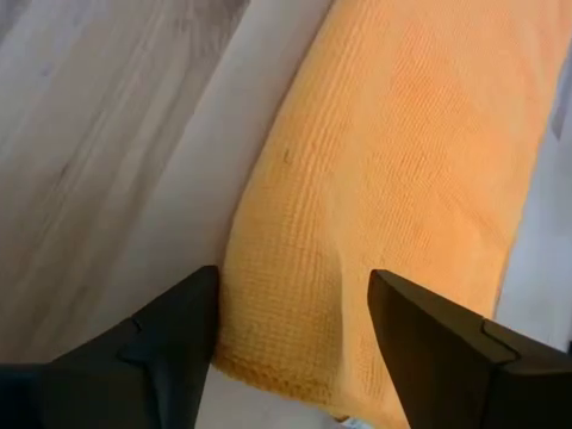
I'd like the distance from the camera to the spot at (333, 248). 11.7 centimetres.
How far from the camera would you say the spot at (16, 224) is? 7.9 centimetres.
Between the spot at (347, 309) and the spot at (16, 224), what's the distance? 9.4 centimetres.
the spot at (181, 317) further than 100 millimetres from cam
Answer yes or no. No.
